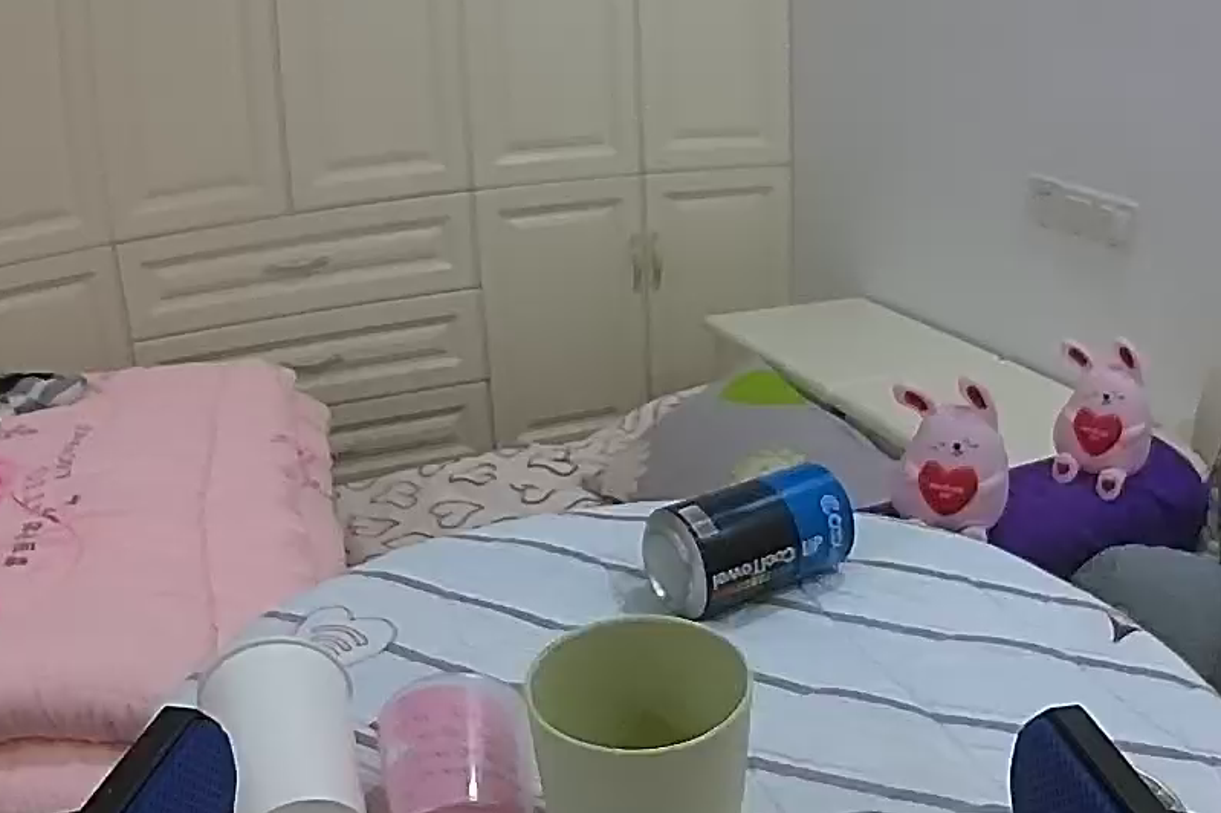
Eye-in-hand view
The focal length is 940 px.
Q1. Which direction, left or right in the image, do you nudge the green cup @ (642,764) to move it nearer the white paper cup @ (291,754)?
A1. Left

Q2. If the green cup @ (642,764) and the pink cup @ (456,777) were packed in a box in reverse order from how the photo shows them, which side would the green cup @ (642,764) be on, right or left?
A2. Left

